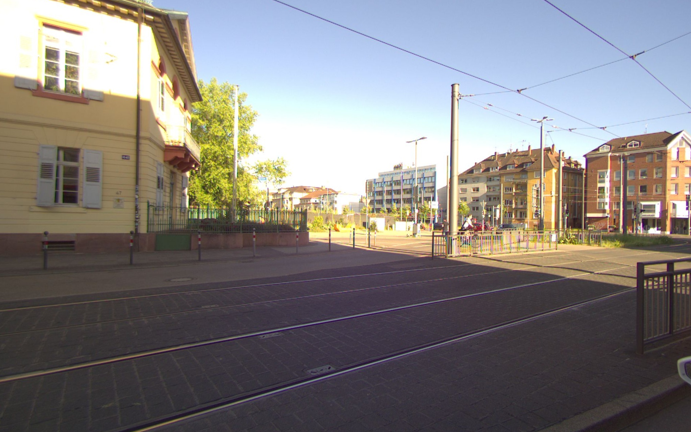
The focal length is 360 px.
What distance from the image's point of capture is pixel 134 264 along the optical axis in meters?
10.5

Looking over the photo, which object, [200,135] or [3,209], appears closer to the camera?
[3,209]

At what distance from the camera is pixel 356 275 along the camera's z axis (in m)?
8.62

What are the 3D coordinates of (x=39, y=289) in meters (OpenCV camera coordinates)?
(-5.85, 1.36, 6.88)

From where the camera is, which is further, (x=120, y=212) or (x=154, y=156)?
(x=154, y=156)

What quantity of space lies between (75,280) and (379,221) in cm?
4967

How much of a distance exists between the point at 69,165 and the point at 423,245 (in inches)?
664

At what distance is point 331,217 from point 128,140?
40926 mm

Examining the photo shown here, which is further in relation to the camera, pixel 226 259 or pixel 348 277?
pixel 226 259

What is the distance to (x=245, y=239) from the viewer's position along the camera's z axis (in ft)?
54.6

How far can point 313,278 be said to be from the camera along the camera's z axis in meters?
8.11

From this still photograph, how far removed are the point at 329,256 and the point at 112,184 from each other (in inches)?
336

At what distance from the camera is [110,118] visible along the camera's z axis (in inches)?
529

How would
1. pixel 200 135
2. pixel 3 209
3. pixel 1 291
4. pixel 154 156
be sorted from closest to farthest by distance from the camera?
pixel 1 291
pixel 3 209
pixel 154 156
pixel 200 135

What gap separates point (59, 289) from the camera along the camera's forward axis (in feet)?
22.9

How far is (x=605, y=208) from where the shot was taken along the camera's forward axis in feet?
258

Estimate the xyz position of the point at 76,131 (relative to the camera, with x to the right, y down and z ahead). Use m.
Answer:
(-9.60, -2.89, 12.89)

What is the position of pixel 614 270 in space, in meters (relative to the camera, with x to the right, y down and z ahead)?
(7.54, 1.48, 9.90)

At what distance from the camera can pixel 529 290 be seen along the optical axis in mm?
7052

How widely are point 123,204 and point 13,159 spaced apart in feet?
11.1

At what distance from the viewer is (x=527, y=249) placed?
638 inches

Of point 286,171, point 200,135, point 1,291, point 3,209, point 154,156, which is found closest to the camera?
point 1,291

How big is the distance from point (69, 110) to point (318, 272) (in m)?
11.1
